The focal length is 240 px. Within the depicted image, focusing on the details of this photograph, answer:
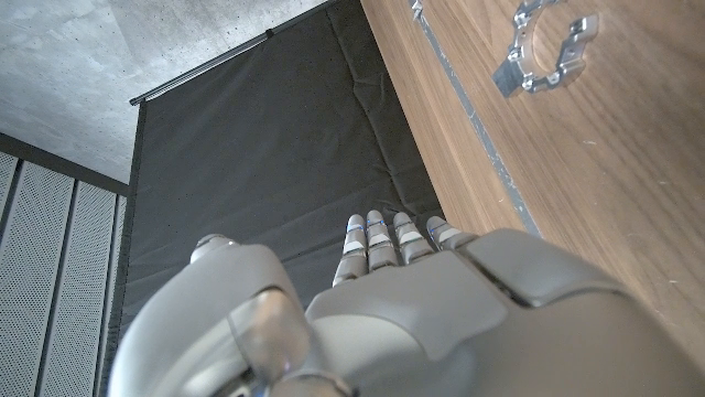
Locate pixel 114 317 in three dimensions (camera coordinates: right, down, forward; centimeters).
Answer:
(-59.4, 26.2, 62.4)

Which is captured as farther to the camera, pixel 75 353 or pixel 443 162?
pixel 75 353

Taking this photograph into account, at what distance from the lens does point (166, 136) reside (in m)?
0.826

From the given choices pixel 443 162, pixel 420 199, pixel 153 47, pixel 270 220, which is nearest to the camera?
pixel 443 162

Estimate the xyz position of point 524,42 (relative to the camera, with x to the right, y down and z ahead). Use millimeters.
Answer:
(129, -108, 177)

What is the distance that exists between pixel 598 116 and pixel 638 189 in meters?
0.043

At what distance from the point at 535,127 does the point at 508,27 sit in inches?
3.05

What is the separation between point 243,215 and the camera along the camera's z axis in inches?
25.12

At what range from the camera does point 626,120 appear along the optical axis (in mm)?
133

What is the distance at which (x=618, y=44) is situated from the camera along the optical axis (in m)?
0.127

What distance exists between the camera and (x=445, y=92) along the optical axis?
0.346 metres

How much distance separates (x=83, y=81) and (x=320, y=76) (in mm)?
945

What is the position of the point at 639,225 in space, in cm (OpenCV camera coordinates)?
(16.9, 1.1, 14.2)

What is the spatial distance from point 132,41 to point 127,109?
1.026ft

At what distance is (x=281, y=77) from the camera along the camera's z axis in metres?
0.791

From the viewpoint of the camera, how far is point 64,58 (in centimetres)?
86.8

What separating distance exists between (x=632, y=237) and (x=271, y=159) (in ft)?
2.202

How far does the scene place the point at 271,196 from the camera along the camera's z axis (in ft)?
2.095

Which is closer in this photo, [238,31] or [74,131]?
[238,31]

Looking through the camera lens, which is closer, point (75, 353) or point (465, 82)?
point (465, 82)

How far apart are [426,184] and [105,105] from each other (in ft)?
4.363

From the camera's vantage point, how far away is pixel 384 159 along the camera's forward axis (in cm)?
59.7

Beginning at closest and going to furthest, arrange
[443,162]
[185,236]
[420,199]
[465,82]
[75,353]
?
[465,82]
[443,162]
[420,199]
[185,236]
[75,353]
